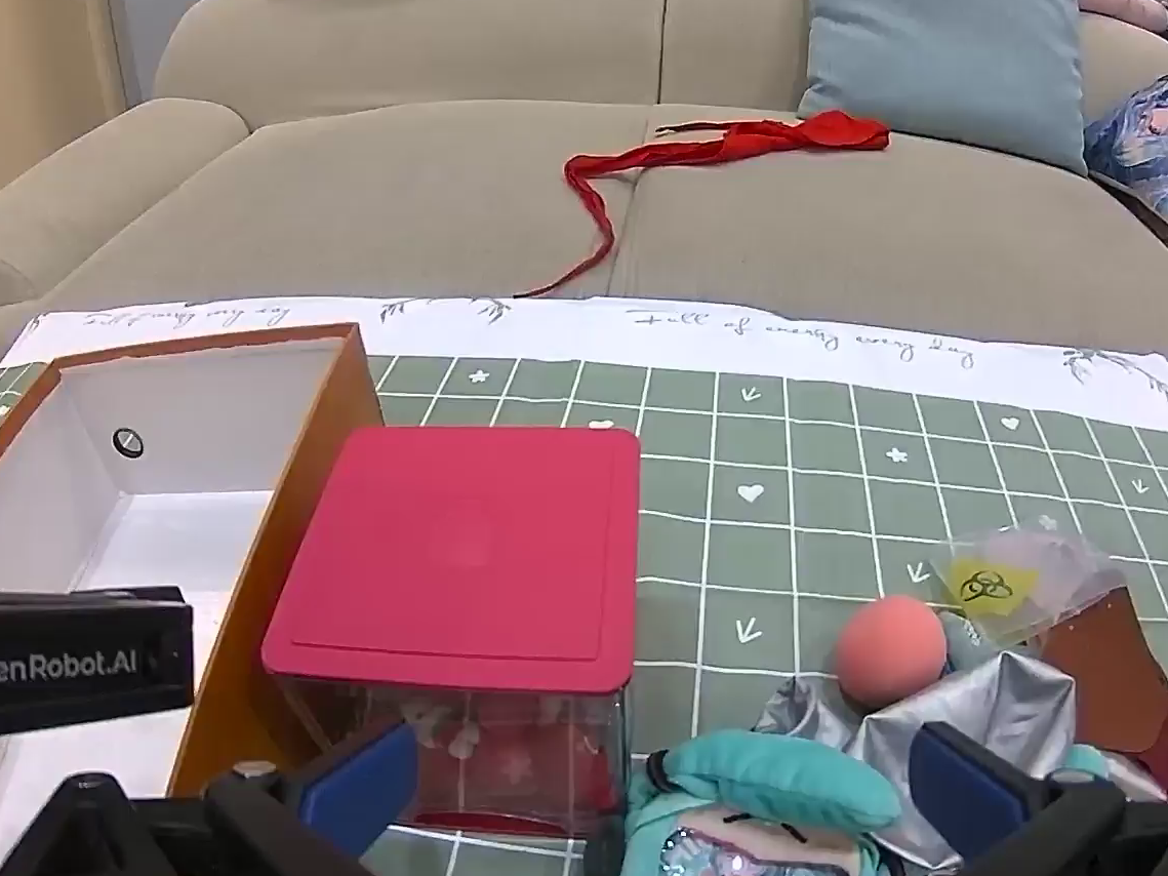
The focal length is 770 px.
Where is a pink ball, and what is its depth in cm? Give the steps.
Pixel: (891, 647)
Opposite edges: (836, 673), (942, 626)
Size in pixels = √((942 − 836)² + (673 − 626)²) = 116 px
Physical size ≈ 5.1 cm
Depth = focal length × physical size / size in pixels = 770 × 5.1 / 116 = 33.9 cm
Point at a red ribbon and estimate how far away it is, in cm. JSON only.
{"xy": [834, 128], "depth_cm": 81.2}
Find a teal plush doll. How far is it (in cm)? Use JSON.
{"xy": [742, 823], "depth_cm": 26.7}
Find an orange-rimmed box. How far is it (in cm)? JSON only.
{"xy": [178, 462], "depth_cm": 39.6}
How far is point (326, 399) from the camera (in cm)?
30.8
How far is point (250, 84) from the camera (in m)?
1.014
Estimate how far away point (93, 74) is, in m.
1.815
